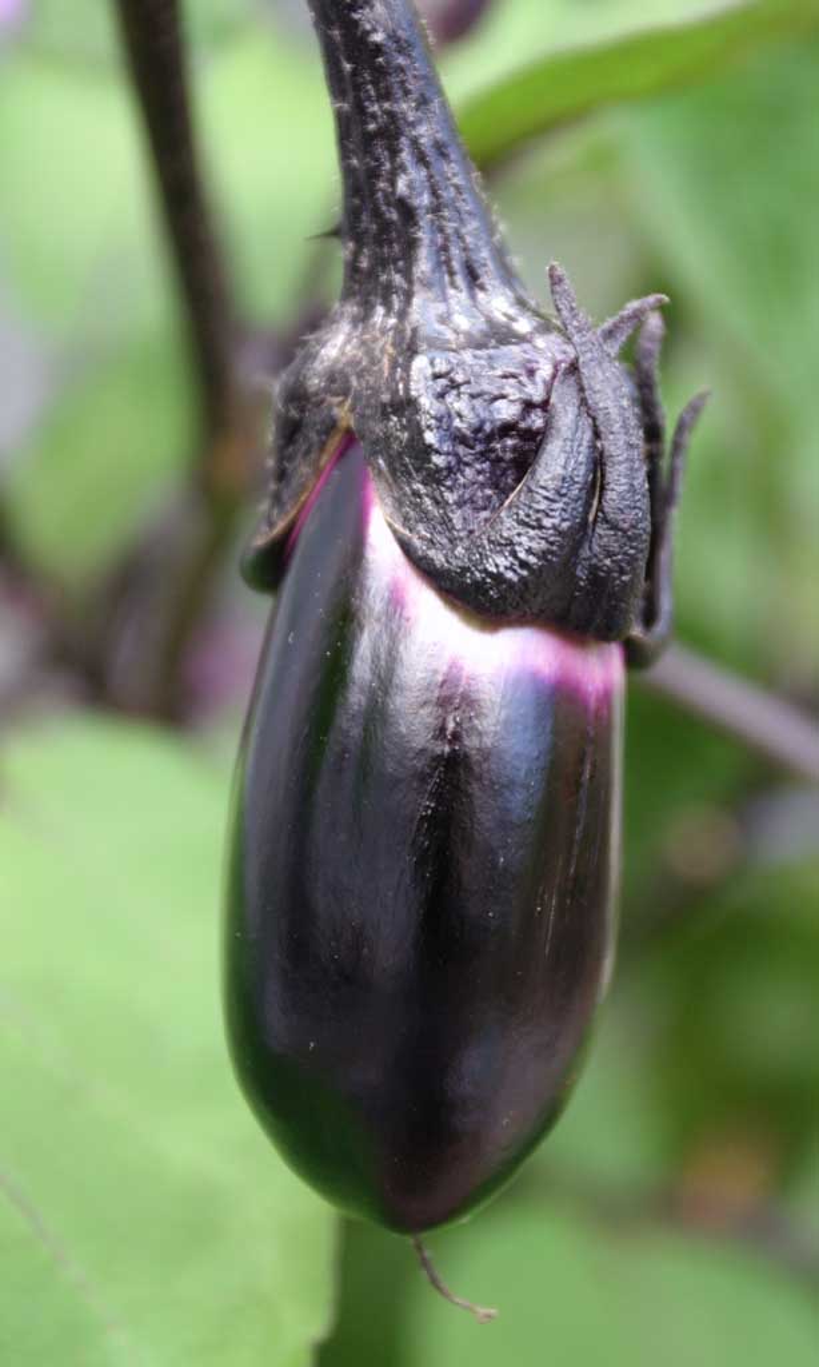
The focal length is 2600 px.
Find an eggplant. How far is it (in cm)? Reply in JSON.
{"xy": [418, 873], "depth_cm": 26.2}
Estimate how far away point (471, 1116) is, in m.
0.267
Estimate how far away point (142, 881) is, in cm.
38.0
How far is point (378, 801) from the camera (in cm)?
26.3
